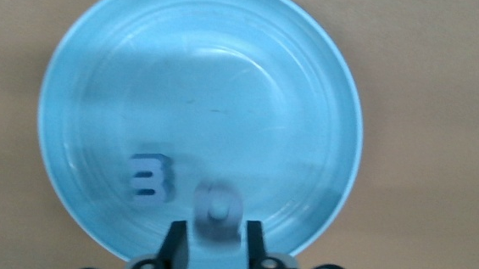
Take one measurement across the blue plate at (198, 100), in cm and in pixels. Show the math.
Physical span: about 19.4 cm
Opposite edges: (45, 76), (356, 171)
Span in the image = sqrt((356 - 45)^2 + (171 - 76)^2) = 325 px
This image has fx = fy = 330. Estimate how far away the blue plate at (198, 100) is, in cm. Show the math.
Distance from the camera = focal length * physical span / span in the image = 330 * 19.4 / 325 = 19.7 cm
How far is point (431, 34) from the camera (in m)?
0.205
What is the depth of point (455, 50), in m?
0.207
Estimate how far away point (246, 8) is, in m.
0.191
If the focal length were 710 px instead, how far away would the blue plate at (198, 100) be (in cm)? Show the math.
Distance from the camera = focal length * physical span / span in the image = 710 * 19.4 / 325 = 42.4 cm
